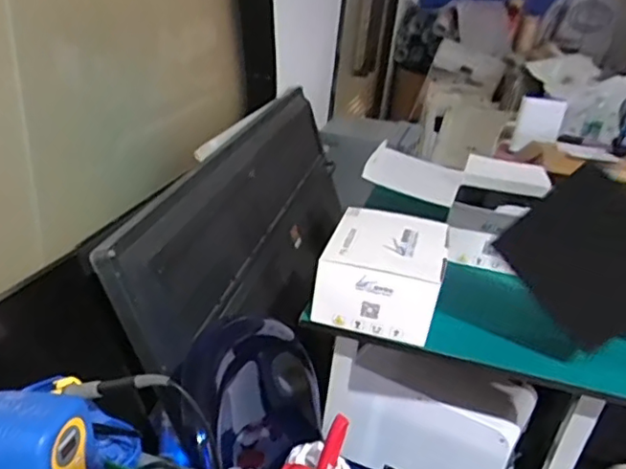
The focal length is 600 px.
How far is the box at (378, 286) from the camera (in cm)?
111.9
